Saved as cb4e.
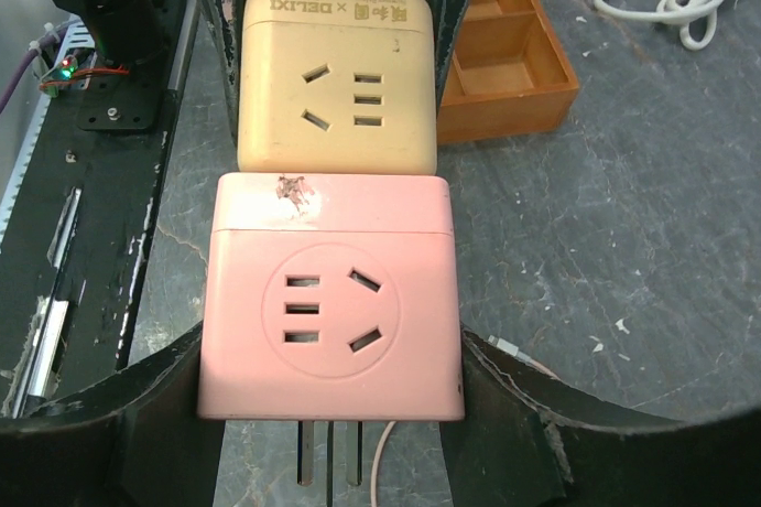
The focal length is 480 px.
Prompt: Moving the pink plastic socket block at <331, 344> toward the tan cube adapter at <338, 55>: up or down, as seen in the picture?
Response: up

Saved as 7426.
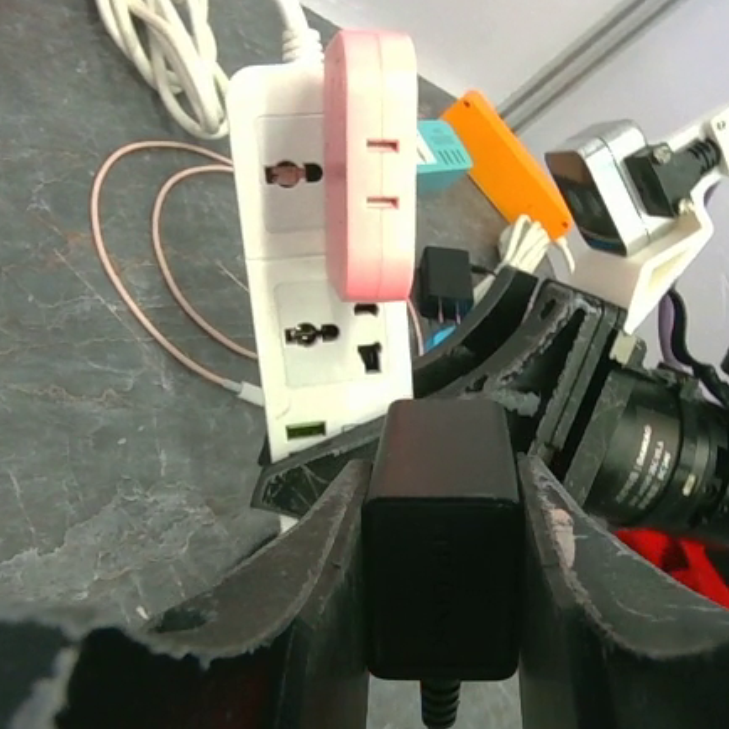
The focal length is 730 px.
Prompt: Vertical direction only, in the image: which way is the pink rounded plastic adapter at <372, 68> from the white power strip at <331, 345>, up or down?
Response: up

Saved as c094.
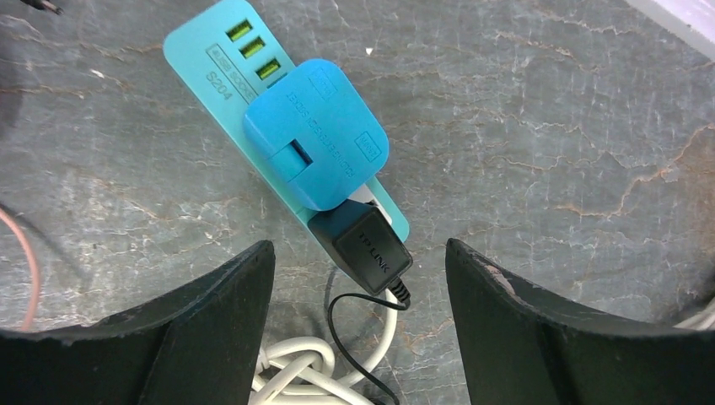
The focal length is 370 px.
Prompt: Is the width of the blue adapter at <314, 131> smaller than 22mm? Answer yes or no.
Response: no

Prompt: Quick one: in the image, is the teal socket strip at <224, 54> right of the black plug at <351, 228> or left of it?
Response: left

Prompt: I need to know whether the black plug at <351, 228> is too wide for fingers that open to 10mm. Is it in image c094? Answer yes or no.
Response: yes

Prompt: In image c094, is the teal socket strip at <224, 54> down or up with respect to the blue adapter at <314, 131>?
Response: up

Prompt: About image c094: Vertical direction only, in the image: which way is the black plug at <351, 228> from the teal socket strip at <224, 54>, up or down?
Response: down

